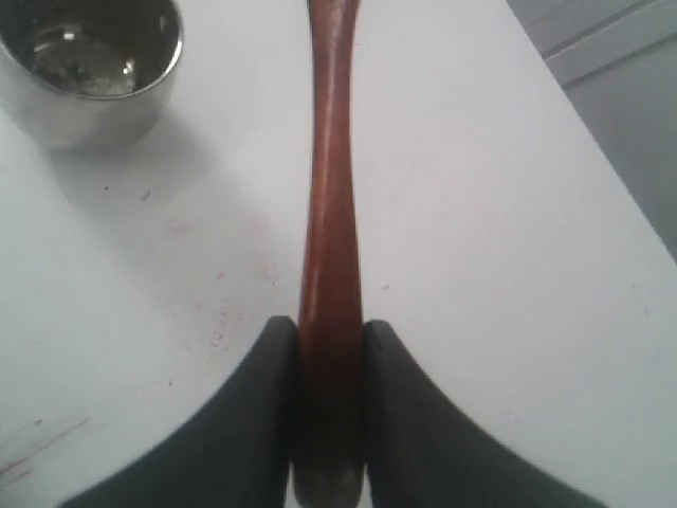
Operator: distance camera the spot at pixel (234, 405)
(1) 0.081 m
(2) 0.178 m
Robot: 1
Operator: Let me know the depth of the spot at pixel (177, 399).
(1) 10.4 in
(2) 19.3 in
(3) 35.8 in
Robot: 1
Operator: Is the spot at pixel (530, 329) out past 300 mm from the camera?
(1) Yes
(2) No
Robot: 1
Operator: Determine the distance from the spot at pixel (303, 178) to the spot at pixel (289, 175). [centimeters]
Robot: 0.9 cm
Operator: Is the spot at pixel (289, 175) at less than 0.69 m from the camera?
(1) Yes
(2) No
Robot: 1
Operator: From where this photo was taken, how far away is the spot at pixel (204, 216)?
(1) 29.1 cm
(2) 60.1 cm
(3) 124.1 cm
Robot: 1
